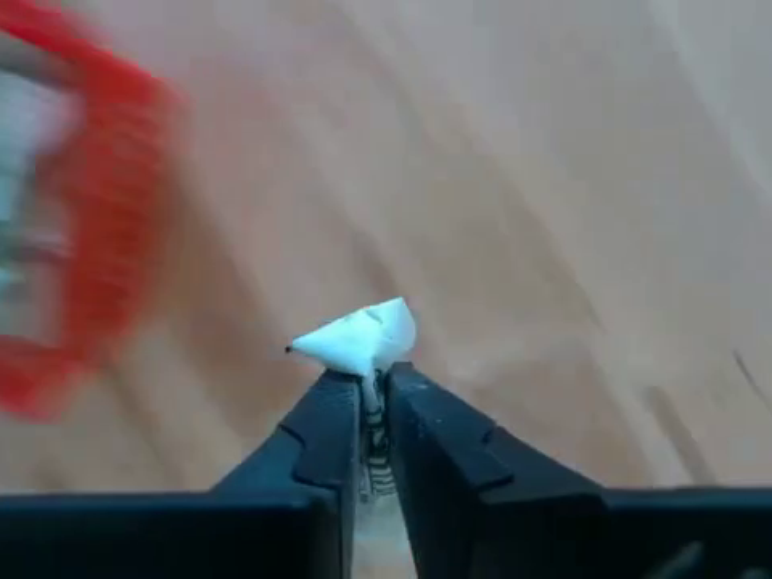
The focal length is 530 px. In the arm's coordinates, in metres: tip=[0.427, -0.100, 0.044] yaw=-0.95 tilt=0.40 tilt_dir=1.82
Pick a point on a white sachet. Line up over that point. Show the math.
White sachet: at (357, 336)
Spot straight below the gripper: (422, 321)
Error right in the image ≈ -0.002 m
Error up in the image ≈ 0.010 m, after correcting for the viewing angle (in raw pixels, the point is below the landing spot)
Image right, in the arm's axes = (cos(yaw), sin(yaw)) = (cos(-0.95), sin(-0.95)) = (0.582, -0.813)
Image up, in the arm's axes = (-sin(yaw), cos(yaw)) = (0.813, 0.582)
Move = error right * image right + error up * image up = -0.002 * (0.582, -0.813) + 0.010 * (0.813, 0.582) = (0.007, 0.007) m
Target = tip + move = (0.427, -0.100) + (0.007, 0.007) = (0.434, -0.093) m
Distance to move = sqrt(0.007^2 + 0.007^2) = 0.010 m
Lined up already (within 0.02 m)? 0.010 < 0.02, so yes
